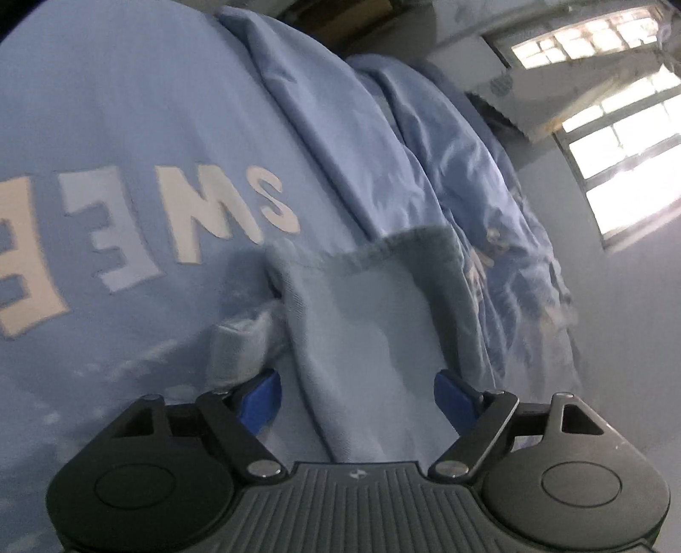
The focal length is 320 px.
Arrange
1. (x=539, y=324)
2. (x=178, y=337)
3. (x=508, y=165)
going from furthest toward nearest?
(x=508, y=165)
(x=539, y=324)
(x=178, y=337)

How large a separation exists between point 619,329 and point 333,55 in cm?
132.4

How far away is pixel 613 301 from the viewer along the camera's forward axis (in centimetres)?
91.6

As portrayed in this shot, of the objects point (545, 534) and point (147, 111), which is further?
point (147, 111)

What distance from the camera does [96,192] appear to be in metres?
0.102

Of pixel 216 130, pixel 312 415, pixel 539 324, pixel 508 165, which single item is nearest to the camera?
pixel 312 415

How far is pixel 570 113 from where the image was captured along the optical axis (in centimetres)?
71.4

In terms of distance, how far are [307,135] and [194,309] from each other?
0.804ft

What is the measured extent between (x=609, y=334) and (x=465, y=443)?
132.3 cm

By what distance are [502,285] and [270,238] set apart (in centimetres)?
52.4

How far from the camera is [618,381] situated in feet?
3.185

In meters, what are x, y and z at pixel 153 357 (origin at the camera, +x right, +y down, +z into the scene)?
(-0.081, 0.024, 0.107)

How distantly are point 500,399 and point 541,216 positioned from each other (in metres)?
1.086

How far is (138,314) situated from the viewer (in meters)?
0.107

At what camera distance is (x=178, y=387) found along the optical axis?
0.112 m

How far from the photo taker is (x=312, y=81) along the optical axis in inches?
13.68

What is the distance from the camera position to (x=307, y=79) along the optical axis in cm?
33.9

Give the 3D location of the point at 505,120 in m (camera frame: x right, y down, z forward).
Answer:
(0.486, -0.575, 0.817)

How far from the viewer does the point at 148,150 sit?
0.136 m

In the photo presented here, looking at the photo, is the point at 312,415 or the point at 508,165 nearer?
the point at 312,415

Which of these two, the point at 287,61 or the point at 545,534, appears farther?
the point at 287,61

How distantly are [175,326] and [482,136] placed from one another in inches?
37.16

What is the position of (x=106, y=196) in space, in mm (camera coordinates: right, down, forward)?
(-115, -47, 107)
